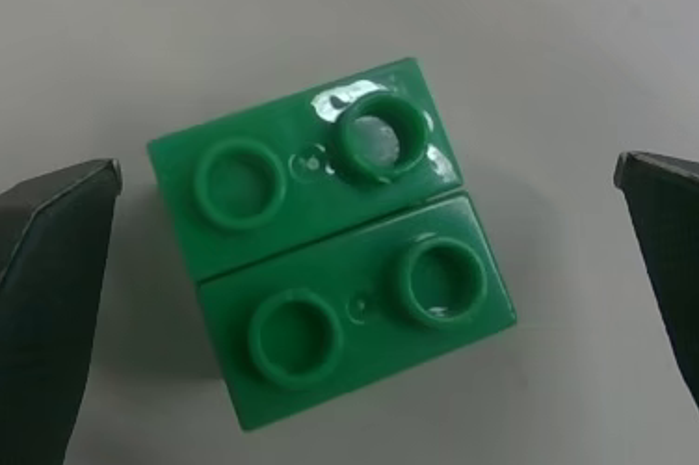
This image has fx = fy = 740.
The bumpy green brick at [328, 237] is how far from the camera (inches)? About 3.7 inches
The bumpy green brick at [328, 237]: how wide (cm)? About 1.9 centimeters
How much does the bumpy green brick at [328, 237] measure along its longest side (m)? About 0.037 meters
